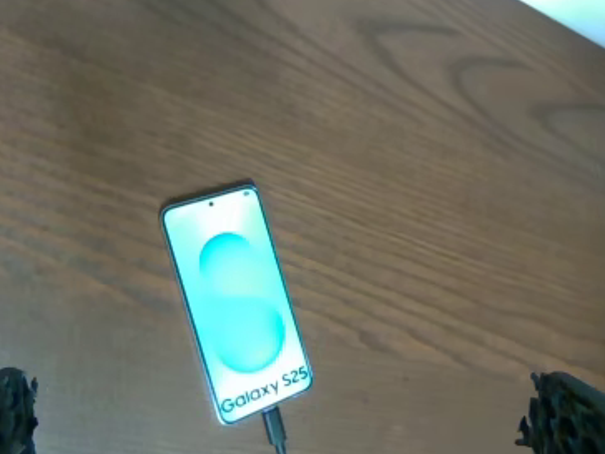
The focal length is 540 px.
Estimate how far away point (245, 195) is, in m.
0.37
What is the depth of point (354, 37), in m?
0.43
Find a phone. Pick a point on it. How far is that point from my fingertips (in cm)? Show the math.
Where the fingertips would meet: pixel (274, 403), depth ~ 9.5 cm
Phone: pixel (226, 261), depth ~ 35.8 cm
Ahead = object depth - fingertip depth = 35.8 - 9.5 = 26.3 cm
Right of the fingertips ~ -3.4 cm
Down from the fingertips ~ -0.1 cm
Distance = sqrt(ahead**2 + right**2 + down**2) = sqrt(26.3**2 + (-3.4)**2 + (-0.1)**2) = 26.5 cm
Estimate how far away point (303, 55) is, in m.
0.41
